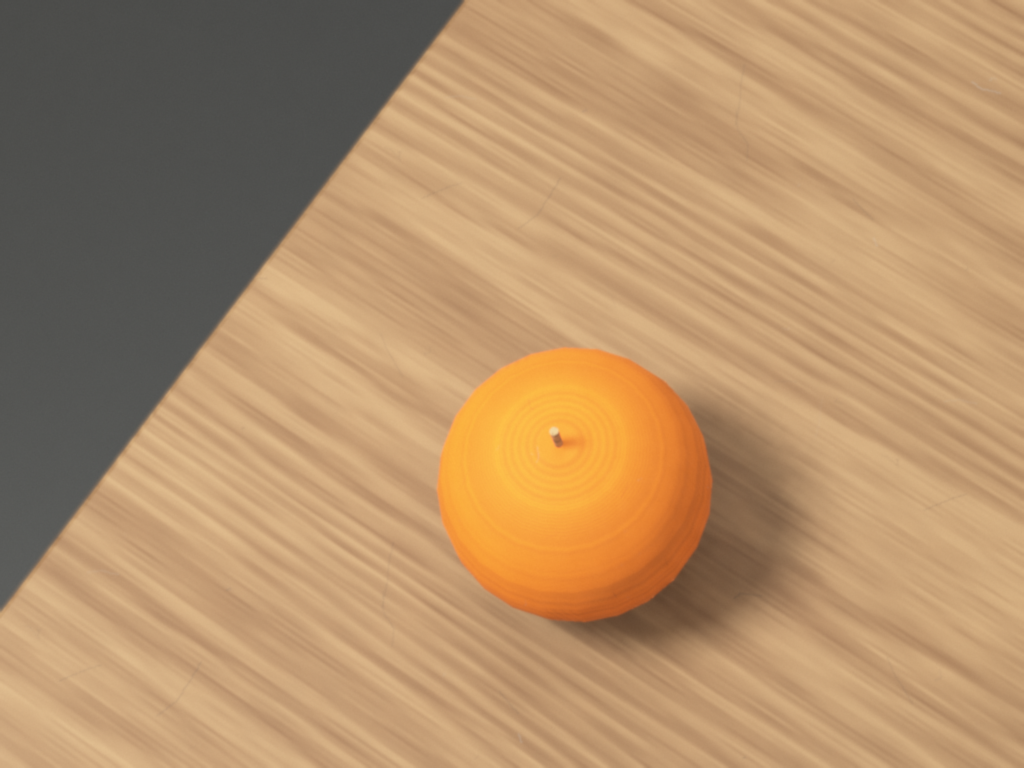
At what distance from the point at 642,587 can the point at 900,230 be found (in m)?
0.15

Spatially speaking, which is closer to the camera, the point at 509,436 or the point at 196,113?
the point at 509,436

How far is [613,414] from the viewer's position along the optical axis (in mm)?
1011

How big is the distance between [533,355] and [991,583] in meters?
0.15

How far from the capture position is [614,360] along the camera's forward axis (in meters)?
1.03

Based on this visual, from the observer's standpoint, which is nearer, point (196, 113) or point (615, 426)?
point (615, 426)

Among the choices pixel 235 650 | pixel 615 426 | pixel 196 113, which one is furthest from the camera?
pixel 196 113

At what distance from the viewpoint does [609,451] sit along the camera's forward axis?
1.01 metres

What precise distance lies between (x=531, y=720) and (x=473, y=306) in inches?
5.12

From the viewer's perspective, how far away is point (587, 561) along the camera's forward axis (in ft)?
3.31

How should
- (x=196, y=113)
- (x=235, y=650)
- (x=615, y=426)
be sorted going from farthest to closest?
1. (x=196, y=113)
2. (x=235, y=650)
3. (x=615, y=426)

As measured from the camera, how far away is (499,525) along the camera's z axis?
1.01 m

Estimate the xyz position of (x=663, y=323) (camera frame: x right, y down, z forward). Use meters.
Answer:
(0.045, -0.018, 1.092)

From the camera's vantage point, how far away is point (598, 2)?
3.713ft

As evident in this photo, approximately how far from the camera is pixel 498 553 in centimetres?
101.5

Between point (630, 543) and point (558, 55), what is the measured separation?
188mm

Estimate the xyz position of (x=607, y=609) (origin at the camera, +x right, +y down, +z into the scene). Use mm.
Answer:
(27, 63, 1026)

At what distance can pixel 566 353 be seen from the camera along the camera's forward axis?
1.03 m

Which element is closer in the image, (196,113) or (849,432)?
(849,432)

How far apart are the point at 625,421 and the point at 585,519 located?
0.03m

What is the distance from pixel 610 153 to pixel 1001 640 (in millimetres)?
193

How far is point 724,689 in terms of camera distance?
105.1 cm

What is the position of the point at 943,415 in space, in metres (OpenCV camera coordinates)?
(0.126, 0.009, 1.070)
